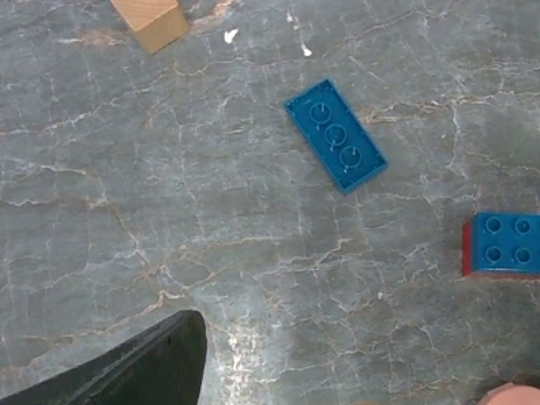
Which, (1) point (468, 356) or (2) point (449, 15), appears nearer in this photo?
(1) point (468, 356)

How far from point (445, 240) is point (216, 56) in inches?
7.05

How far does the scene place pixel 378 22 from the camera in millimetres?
376

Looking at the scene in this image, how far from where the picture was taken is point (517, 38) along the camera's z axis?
36.5cm

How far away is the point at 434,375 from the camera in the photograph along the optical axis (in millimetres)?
323

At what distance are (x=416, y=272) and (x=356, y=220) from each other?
47 mm

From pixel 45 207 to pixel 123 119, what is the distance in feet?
0.222

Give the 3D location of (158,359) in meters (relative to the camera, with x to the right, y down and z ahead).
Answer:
(-0.021, 0.031, 0.120)

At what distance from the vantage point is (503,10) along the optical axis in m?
0.370

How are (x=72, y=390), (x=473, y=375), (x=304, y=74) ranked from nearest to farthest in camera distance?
(x=72, y=390) < (x=473, y=375) < (x=304, y=74)

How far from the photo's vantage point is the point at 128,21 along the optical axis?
0.357 meters

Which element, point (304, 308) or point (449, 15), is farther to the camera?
point (449, 15)

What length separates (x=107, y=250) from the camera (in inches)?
14.10

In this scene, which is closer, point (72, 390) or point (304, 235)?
point (72, 390)

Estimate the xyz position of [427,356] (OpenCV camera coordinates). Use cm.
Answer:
(9.1, 8.9, 32.6)

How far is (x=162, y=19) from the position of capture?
14.18 inches

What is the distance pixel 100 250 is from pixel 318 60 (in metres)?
0.172

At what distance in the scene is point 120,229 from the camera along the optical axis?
1.181 ft

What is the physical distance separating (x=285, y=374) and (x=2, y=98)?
233 mm

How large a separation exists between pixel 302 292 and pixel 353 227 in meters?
0.049

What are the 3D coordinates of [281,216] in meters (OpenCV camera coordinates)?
(0.008, 0.008, 0.353)

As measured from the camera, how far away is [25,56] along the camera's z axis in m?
0.390

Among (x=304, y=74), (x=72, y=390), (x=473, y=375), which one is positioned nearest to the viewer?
(x=72, y=390)
